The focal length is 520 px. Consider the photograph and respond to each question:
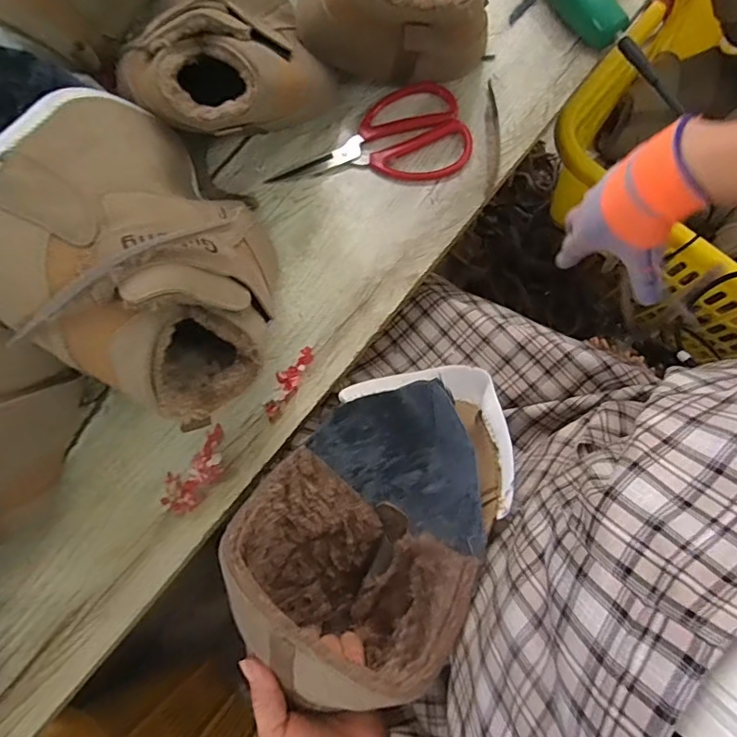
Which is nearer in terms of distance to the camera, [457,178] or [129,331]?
[129,331]

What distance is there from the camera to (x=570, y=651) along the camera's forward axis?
0.21m

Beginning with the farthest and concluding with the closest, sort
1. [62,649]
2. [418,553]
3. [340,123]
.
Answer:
[340,123] → [62,649] → [418,553]

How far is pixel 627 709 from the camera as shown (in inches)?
7.11

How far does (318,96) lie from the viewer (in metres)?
0.46

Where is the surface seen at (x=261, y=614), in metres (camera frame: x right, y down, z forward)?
(-0.063, 0.150, 0.340)

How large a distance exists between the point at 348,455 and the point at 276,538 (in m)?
0.08

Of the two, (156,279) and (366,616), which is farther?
(366,616)

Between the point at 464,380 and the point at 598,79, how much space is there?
49.3 centimetres

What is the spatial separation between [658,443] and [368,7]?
37.4 centimetres

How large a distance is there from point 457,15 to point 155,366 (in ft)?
1.12

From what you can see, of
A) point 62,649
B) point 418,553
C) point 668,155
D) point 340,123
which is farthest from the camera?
point 340,123

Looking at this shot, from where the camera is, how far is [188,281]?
13.04 inches

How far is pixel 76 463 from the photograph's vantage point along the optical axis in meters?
0.45

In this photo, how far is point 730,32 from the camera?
0.67 meters

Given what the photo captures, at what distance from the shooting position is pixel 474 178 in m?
0.47

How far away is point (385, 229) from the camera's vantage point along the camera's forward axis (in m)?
0.47

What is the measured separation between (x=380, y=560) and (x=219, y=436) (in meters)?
0.16

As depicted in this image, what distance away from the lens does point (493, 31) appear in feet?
1.62

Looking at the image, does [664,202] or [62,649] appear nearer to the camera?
[664,202]

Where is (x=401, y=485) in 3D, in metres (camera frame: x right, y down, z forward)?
(0.028, 0.091, 0.413)

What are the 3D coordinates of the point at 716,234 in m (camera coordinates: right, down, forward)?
(0.509, -0.195, 0.692)

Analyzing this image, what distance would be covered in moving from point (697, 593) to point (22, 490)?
17.00 inches
